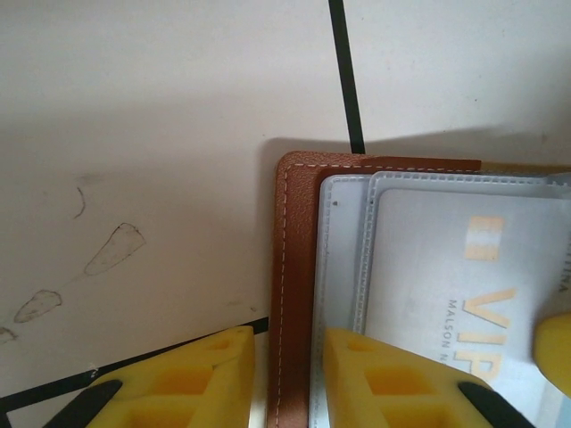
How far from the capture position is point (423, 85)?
0.318ft

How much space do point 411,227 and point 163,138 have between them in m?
0.062

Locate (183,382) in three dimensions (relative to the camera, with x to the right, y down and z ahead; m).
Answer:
(-0.020, 0.034, 0.071)

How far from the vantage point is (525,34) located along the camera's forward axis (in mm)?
103

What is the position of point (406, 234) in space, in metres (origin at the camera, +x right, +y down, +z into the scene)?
(0.029, 0.004, 0.085)

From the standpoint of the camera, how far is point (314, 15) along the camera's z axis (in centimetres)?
8.7

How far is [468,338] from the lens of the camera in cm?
8.9

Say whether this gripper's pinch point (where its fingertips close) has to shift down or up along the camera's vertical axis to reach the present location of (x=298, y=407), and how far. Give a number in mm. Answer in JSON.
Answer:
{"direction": "down", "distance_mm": 19}

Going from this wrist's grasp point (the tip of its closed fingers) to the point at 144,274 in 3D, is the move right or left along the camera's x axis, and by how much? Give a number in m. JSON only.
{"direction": "left", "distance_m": 0.035}

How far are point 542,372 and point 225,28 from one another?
0.379 ft

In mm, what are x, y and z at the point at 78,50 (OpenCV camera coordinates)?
(-44, -36, 75)

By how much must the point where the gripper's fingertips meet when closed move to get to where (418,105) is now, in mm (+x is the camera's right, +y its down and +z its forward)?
(36, -65, 4)

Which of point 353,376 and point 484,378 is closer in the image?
point 353,376

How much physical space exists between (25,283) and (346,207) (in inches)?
2.98

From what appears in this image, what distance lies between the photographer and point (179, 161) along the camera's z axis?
0.274ft

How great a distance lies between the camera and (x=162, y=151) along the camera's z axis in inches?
3.24

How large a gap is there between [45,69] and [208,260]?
0.055 m

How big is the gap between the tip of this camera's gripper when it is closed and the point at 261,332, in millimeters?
8

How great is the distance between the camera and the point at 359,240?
0.087m

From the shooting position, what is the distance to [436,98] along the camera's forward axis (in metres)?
0.099

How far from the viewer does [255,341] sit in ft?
0.311

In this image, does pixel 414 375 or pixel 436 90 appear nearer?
pixel 414 375

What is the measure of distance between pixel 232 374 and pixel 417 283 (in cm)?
4.9

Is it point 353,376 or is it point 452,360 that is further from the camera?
point 452,360
